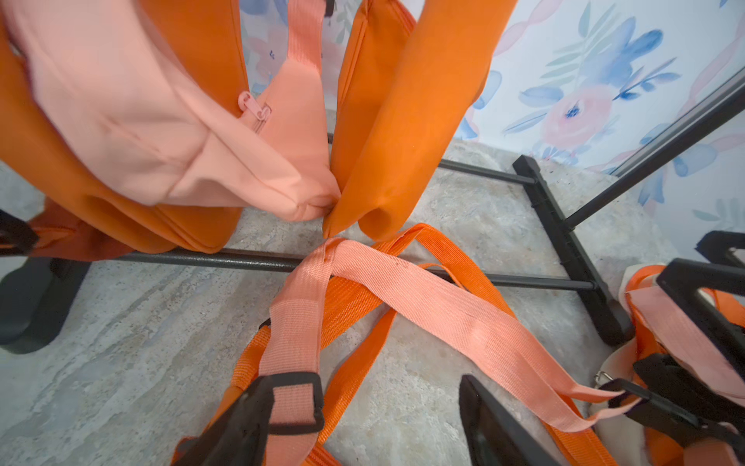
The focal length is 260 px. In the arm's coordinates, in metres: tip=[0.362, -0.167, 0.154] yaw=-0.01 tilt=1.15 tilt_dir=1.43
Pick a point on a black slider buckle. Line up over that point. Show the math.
Black slider buckle: at (655, 411)
Spot straight below the gripper: (316, 421)
Offset right in the image ≈ 0.249 m
Offset up in the image ≈ 0.005 m
Image right, in the arm's axes = (cos(yaw), sin(yaw)) = (cos(-0.01), sin(-0.01)) = (1.000, -0.010)
Image up, in the arm's axes = (-sin(yaw), cos(yaw)) = (0.010, 1.000)
Move = offset right · image right + offset up · image up = 0.249 · (1.000, -0.010) + 0.005 · (0.010, 1.000) = (0.249, 0.003) m
New position = tip + move = (0.362, -0.167) + (0.249, 0.003) = (0.611, -0.164) m
Distance to move = √(0.249² + 0.003²) = 0.249 m
Already lined up (within 0.02 m)? 0.249 ≥ 0.02, so no
